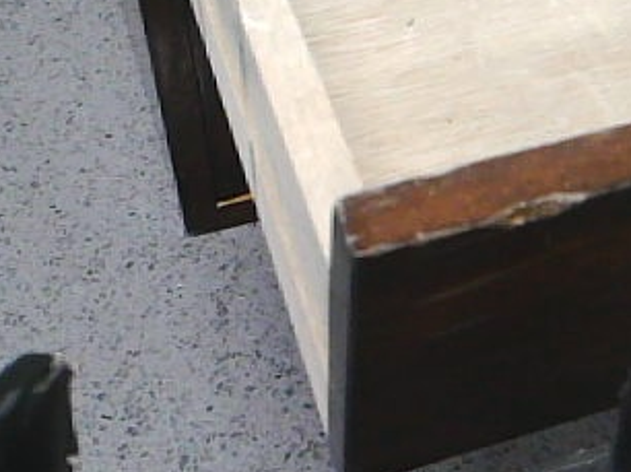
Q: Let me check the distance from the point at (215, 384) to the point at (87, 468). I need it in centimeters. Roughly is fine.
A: The point at (215, 384) and the point at (87, 468) are 4 cm apart.
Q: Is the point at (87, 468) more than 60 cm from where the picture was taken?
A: nope
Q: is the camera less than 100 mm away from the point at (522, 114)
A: nope
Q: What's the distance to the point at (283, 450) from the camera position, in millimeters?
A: In camera coordinates, the point at (283, 450) has a depth of 310 mm.
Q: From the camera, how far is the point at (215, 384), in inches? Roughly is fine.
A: Along the camera's viewing axis, the point at (215, 384) is 13 in out.
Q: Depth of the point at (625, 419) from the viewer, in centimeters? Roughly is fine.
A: The range from the camera to the point at (625, 419) is 11 cm.
